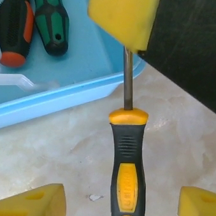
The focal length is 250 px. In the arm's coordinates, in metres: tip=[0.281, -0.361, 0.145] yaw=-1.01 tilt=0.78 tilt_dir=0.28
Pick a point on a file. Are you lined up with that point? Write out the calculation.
File: pixel (128, 174)
Where the gripper would land if it went straight down: (118, 197)
Offset right in the image ≈ 0.003 m
Offset up in the image ≈ 0.009 m
Image right, in the arm's axes = (cos(yaw), sin(yaw)) = (cos(-1.01), sin(-1.01)) = (0.532, -0.847)
Image up, in the arm's axes = (-sin(yaw), cos(yaw)) = (0.847, 0.532)
Move = offset right * image right + offset up * image up = 0.003 * (0.532, -0.847) + 0.009 * (0.847, 0.532) = (0.009, 0.002) m
Target = tip + move = (0.281, -0.361) + (0.009, 0.002) = (0.290, -0.359) m
Distance to move = sqrt(0.009^2 + 0.002^2) = 0.009 m
Lined up (within 0.02 m)? 0.009 < 0.02, so yes
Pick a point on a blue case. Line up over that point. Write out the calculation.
Blue case: pixel (48, 101)
Where the gripper would land if it went straight down: (118, 197)
Offset right in the image ≈ -0.031 m
Offset up in the image ≈ 0.054 m
Image right, in the arm's axes = (cos(yaw), sin(yaw)) = (cos(-1.01), sin(-1.01)) = (0.532, -0.847)
Image up, in the arm's axes = (-sin(yaw), cos(yaw)) = (0.847, 0.532)
Move = offset right * image right + offset up * image up = -0.031 * (0.532, -0.847) + 0.054 * (0.847, 0.532) = (0.029, 0.055) m
Target = tip + move = (0.281, -0.361) + (0.029, 0.055) = (0.310, -0.306) m
Distance to move = sqrt(0.029^2 + 0.055^2) = 0.062 m
Already lined up (within 0.02 m)? 0.062 >= 0.02, so no
